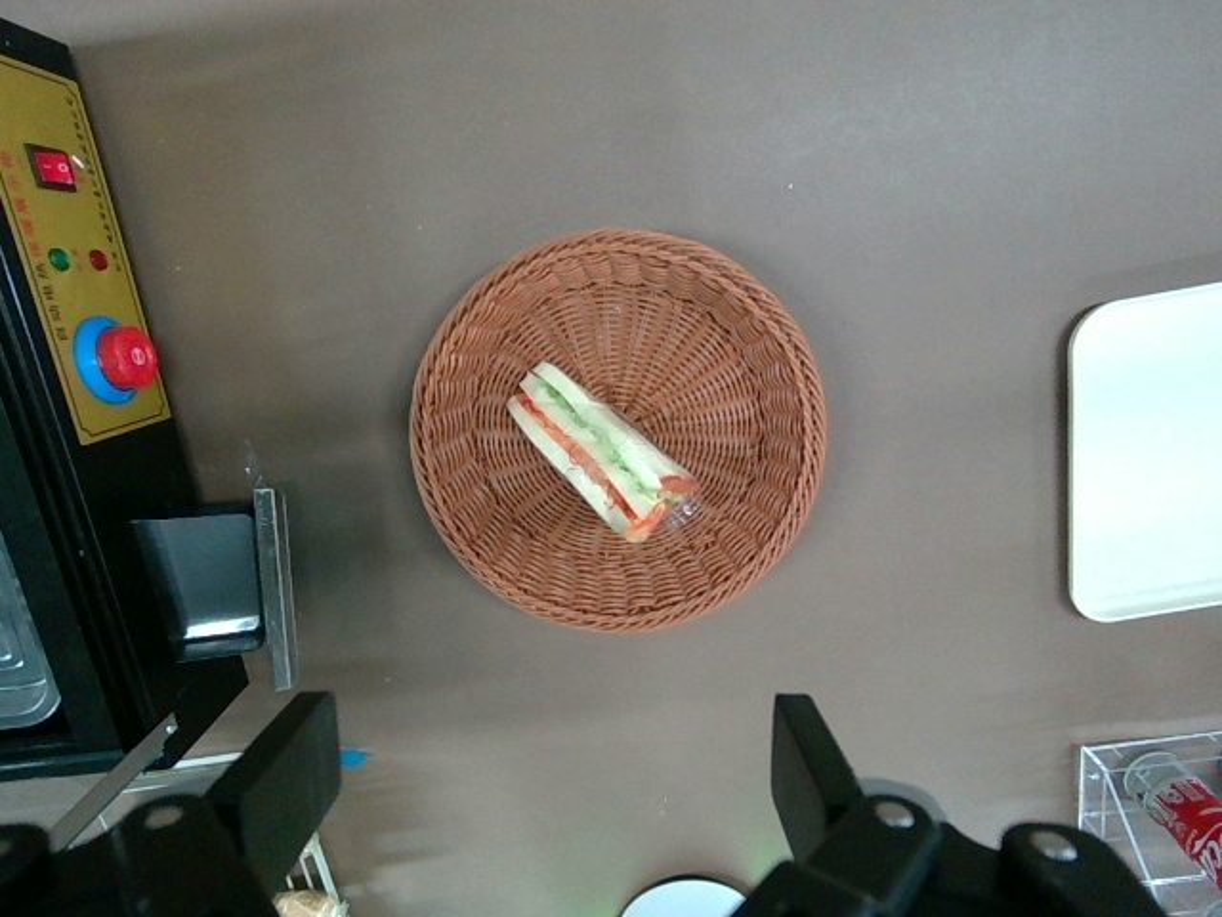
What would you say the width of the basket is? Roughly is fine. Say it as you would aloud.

Twenty-nine centimetres

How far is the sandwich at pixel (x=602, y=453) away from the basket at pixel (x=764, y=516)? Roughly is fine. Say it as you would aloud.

Fifteen centimetres

